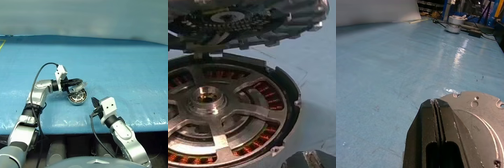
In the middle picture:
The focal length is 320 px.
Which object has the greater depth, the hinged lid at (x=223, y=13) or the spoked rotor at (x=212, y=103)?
The spoked rotor.

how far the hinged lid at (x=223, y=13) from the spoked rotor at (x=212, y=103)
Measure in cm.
5.5 centimeters.

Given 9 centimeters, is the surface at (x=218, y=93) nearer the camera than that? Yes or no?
No.

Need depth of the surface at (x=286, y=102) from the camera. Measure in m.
0.164 meters.

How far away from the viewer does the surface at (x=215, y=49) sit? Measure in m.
0.176 meters.

